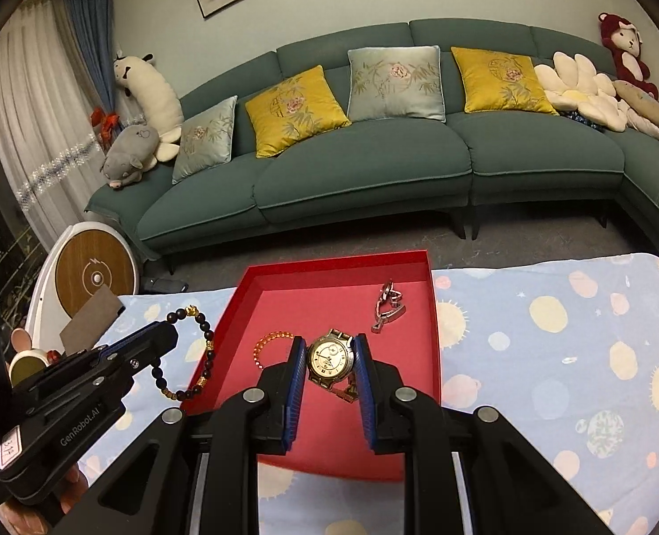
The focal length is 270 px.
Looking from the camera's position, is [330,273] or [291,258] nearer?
[330,273]

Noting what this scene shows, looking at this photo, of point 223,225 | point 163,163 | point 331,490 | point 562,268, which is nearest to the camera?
point 331,490

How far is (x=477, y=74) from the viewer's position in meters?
0.799

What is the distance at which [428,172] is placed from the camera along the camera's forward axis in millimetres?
718

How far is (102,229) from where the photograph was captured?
3.060 ft

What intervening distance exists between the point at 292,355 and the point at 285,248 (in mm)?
1119

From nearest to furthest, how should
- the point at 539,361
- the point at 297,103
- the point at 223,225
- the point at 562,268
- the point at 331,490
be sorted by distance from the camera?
1. the point at 331,490
2. the point at 539,361
3. the point at 562,268
4. the point at 223,225
5. the point at 297,103

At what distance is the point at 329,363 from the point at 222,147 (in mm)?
1298

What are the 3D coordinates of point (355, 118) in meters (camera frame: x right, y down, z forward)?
(0.111, -0.642, 1.048)

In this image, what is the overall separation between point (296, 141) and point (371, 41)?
2.224 feet

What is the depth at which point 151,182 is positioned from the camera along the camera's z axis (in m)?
1.173

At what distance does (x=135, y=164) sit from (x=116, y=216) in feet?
0.887

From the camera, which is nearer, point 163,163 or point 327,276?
point 327,276

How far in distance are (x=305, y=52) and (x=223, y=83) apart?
508 millimetres

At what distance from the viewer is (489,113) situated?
784mm

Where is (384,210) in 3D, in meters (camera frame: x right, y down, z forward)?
(0.177, -0.181, 0.848)

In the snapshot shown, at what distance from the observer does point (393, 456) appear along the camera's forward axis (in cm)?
18.7

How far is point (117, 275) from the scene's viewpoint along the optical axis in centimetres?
100.8

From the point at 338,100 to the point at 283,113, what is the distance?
253 mm

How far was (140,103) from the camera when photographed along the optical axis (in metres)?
1.287

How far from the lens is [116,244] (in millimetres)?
1012

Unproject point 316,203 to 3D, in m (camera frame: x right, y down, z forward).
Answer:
(-0.040, -0.199, 0.833)

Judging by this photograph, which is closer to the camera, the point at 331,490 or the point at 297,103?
the point at 331,490
